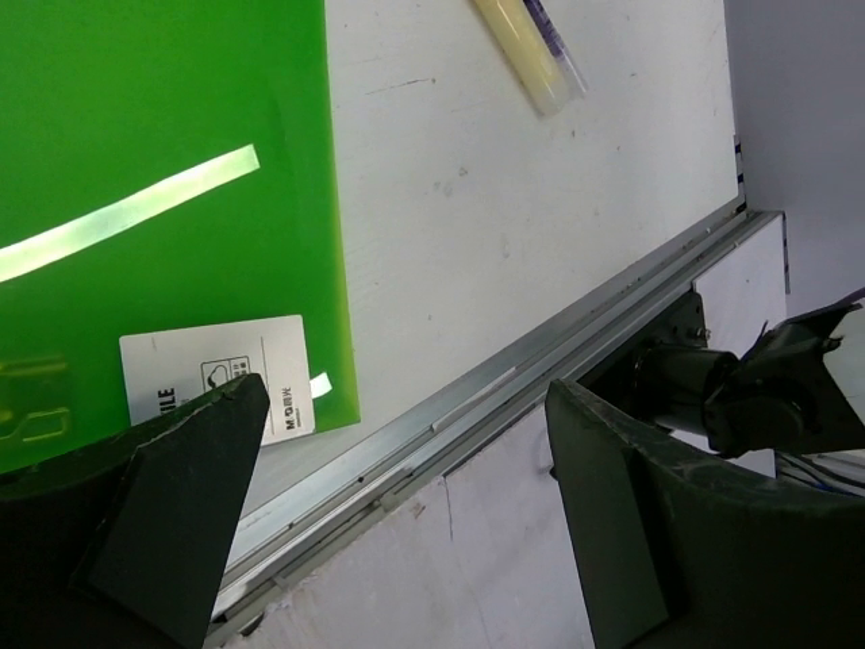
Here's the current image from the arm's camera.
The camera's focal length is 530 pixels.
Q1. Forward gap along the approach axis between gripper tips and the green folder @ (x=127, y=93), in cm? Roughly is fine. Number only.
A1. 10

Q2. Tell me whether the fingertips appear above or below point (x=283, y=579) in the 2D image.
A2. above

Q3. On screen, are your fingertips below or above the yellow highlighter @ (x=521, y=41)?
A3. below

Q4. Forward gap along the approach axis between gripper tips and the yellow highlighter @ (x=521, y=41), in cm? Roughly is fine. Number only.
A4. 22

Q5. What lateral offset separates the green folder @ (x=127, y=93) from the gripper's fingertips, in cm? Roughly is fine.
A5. 10 to the left

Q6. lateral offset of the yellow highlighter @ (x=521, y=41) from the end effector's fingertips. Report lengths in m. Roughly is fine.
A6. 0.06 to the right

